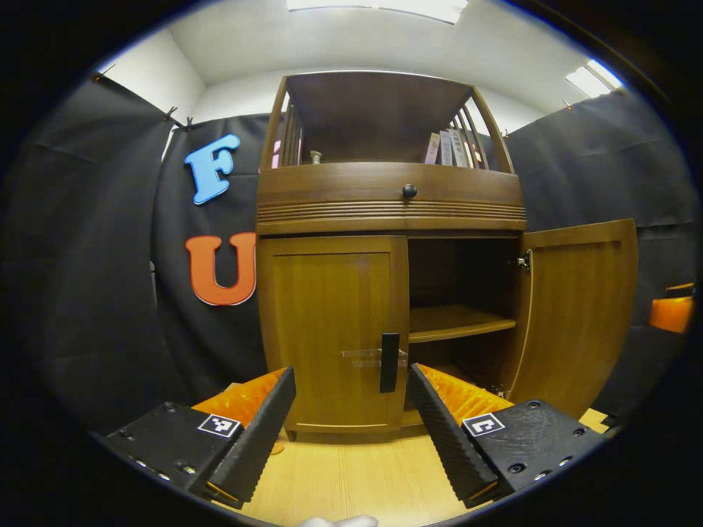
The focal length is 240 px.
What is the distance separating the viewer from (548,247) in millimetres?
315

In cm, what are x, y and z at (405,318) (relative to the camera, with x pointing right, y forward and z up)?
(9.2, 38.5, -10.7)

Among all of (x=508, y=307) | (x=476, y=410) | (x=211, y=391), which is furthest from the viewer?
(x=211, y=391)

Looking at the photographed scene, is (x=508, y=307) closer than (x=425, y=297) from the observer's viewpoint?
Yes

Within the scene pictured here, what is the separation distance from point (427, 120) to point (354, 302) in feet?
2.386

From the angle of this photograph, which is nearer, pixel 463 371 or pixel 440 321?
pixel 440 321

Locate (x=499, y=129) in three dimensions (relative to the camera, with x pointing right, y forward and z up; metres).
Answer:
(0.355, 0.395, 0.373)

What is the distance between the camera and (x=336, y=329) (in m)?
0.386

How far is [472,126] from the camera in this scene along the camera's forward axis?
500 millimetres

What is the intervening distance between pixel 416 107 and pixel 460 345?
917mm

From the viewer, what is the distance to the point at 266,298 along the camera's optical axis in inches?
14.83

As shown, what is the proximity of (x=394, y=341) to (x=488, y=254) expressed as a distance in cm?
37.3

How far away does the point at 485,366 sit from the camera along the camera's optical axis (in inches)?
20.13

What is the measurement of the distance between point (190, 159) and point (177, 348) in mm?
884

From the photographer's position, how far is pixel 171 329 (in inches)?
26.70

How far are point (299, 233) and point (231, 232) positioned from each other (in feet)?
1.711

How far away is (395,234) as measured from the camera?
0.388m

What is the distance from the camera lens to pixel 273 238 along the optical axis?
0.383m

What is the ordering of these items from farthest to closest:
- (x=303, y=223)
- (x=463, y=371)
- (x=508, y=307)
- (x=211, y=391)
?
(x=211, y=391) > (x=463, y=371) > (x=508, y=307) > (x=303, y=223)

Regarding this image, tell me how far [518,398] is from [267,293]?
23.48 inches

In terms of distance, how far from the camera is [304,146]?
2.345 feet

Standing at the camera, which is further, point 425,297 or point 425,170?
point 425,297

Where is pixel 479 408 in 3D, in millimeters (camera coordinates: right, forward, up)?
(60, 78, -78)
